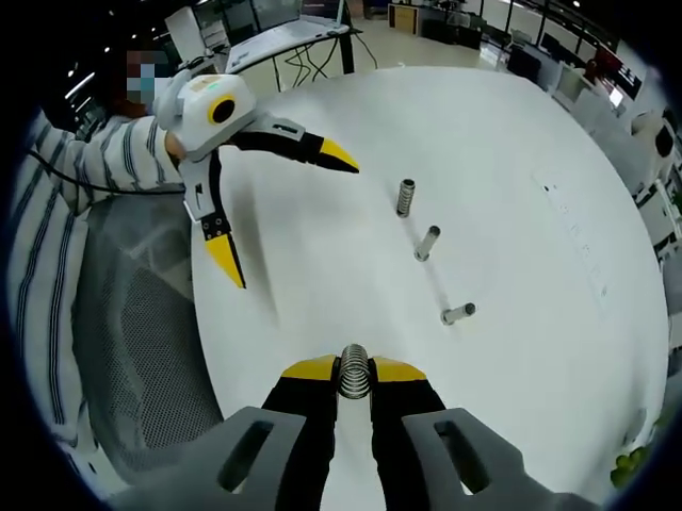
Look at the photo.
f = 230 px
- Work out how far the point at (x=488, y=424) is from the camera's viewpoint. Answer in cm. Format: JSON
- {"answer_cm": 16.9}
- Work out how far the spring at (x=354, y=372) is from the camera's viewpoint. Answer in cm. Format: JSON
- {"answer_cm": 10.3}
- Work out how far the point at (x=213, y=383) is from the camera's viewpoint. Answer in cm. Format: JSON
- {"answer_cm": 20.8}
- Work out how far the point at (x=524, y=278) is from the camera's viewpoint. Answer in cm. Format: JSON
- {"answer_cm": 22.6}
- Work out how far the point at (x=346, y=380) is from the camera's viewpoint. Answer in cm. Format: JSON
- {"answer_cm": 9.8}
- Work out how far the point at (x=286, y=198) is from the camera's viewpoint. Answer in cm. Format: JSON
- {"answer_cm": 29.2}
